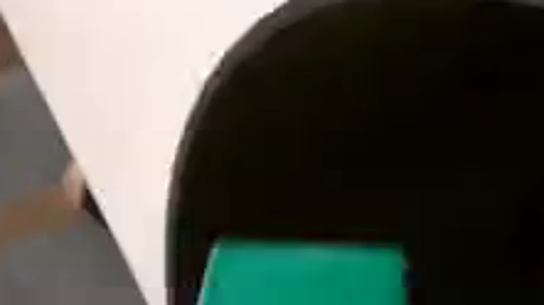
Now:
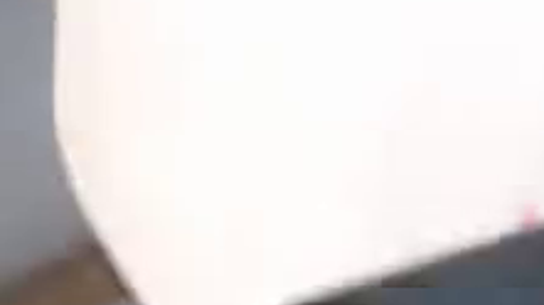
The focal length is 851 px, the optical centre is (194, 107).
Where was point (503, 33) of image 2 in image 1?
out of view
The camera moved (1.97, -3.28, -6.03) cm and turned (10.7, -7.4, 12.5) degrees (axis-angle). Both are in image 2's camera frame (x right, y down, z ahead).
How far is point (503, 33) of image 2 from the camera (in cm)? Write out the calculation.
Same point in image 1: out of view, so can't triangulate
Depth ≈ 22.0 cm
